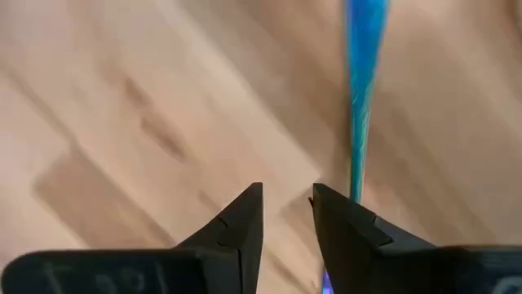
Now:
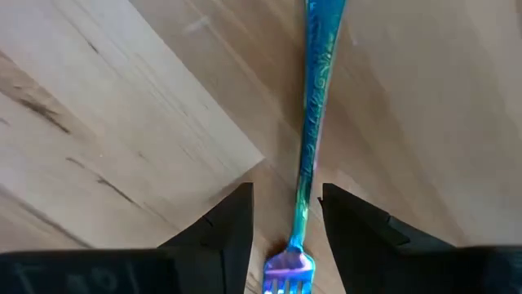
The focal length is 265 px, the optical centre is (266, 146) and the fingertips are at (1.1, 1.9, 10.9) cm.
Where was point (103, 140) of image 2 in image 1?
[208, 164]
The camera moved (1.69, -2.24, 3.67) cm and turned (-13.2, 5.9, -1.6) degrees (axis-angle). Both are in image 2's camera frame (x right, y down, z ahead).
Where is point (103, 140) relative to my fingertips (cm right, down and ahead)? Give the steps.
Match in image 1: (208, 164)
Lens distortion: small
Corrected for the turn = (208, 164) rotated by (13.2, -5.9, 1.6) degrees = (178, 100)
Disparity in x = 178 - 103 = 75 px
Pixels from centre = 178 - 266 = -88 px
Depth = (focal length * move right - pixels from centre * move ahead) / disparity = (265 * 1.69 - (-88) * 3.67) / 75 = (447.85 - (-322.96)) / 75 = 770.81 / 75 = 10.3 cm
Right of the camera = (x - centre x) * depth / focal length = (103 - 266) * 10.3 / 265 = -6.3 cm
Down from the camera = (y - centre y) * depth / focal length = (140 - 146) * 10.3 / 265 = -0.2 cm
Offset = (right, down, depth) - fingertips = (-6.3, -0.2, 10.3) - (1.1, 1.9, 10.9) = (-7.4, -2.1, -0.6) cm
Would the fingertips close on that exact spot? no
